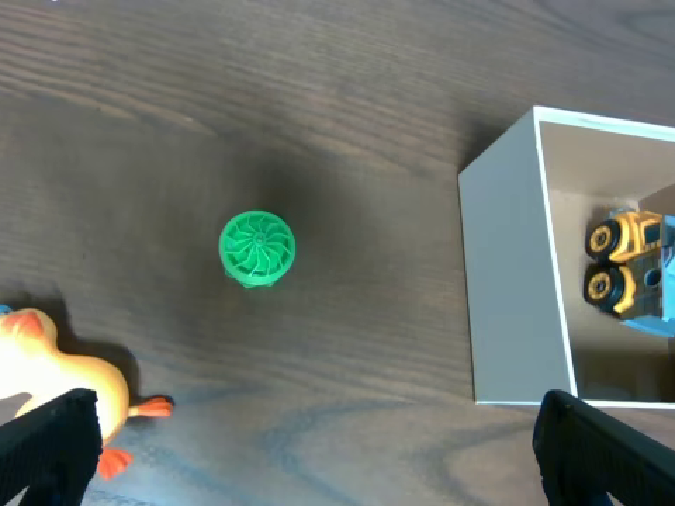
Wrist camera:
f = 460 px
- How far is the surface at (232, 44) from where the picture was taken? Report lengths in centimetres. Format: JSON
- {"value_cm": 38.0}
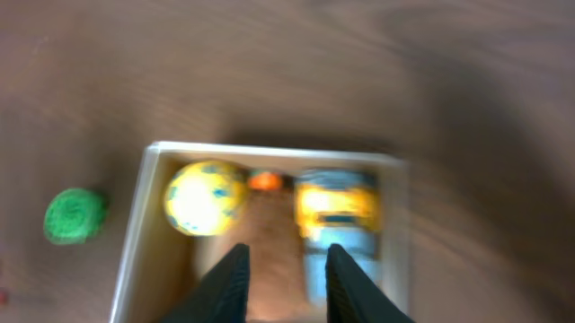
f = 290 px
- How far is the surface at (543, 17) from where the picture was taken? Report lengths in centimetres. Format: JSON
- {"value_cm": 33.1}
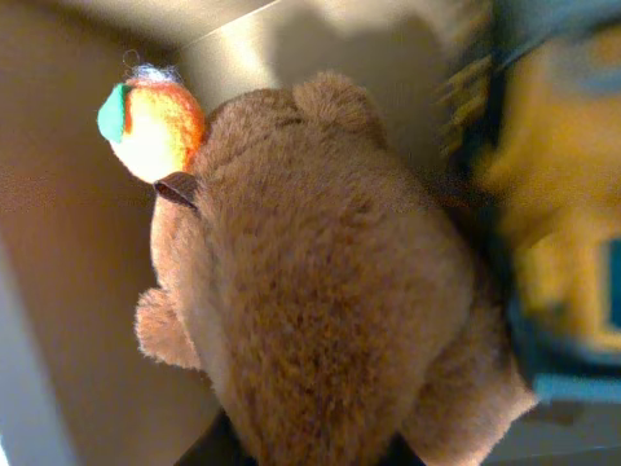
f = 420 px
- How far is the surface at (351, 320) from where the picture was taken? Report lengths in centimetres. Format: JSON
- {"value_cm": 6.5}
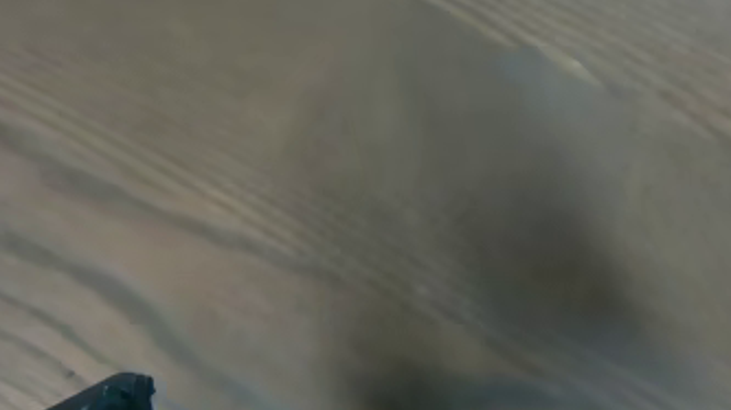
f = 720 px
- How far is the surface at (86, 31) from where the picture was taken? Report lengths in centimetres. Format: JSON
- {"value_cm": 42.6}
